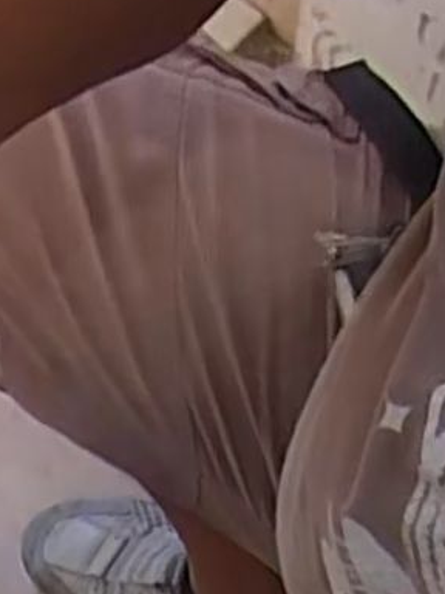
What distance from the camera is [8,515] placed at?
83.5 centimetres

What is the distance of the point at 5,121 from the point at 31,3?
3.7 centimetres

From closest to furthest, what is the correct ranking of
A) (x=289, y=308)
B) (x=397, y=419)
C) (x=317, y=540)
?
(x=397, y=419), (x=317, y=540), (x=289, y=308)

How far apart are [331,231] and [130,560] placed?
1.148 ft

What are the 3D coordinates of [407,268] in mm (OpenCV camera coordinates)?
(64, -9, 387)

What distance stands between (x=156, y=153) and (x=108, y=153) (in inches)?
0.94

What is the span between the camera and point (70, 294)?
557 millimetres

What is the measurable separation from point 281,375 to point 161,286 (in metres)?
0.073

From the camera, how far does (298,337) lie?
1.774ft

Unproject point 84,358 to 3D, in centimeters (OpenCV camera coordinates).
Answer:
(-7.1, 3.2, 56.8)

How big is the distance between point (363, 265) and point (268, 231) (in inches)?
1.95

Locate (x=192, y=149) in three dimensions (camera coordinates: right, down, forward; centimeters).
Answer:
(-1.5, -7.0, 55.1)

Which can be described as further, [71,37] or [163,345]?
[163,345]

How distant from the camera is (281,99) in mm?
575

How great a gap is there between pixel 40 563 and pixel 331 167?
1.355 feet

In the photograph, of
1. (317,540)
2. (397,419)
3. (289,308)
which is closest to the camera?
(397,419)

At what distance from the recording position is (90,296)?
0.555 m

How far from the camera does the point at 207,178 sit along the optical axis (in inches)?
21.56

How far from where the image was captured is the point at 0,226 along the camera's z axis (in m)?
0.558

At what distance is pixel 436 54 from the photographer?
885 mm

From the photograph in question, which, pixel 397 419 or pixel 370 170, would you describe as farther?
pixel 370 170

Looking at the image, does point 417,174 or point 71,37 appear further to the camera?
point 417,174

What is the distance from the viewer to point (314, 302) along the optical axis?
0.537 meters
